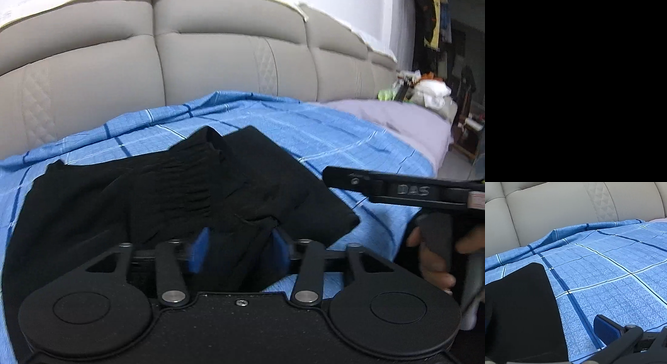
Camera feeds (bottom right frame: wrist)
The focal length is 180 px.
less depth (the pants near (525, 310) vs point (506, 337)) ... point (506, 337)
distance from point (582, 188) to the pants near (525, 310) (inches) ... 20.0
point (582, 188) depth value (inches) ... 22.6
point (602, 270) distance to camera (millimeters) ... 286
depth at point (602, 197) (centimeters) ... 58.2
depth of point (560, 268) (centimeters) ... 32.7
